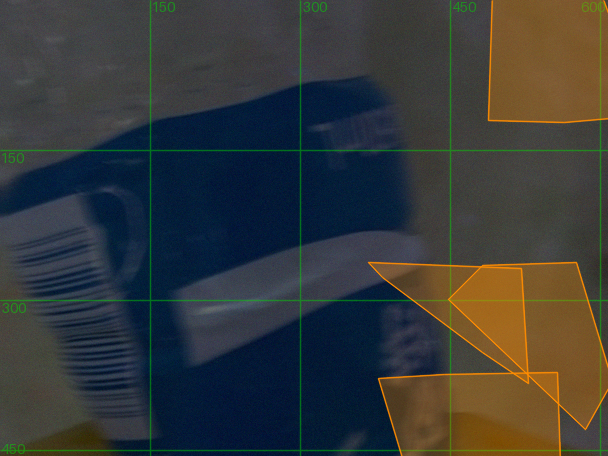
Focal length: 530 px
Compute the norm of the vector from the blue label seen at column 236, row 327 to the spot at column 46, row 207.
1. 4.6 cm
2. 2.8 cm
2
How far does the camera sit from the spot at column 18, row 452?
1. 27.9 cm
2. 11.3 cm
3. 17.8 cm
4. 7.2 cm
4
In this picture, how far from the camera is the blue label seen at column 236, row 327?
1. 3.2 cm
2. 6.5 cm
2
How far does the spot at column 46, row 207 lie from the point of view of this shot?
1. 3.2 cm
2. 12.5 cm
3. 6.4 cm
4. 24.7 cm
3
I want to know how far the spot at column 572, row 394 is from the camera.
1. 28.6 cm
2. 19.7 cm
2
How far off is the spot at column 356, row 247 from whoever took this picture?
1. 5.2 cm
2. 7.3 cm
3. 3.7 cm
2
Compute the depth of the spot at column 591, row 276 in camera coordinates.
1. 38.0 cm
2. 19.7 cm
2
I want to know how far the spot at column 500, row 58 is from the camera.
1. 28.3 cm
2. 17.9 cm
2
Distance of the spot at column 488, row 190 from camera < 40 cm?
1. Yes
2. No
1
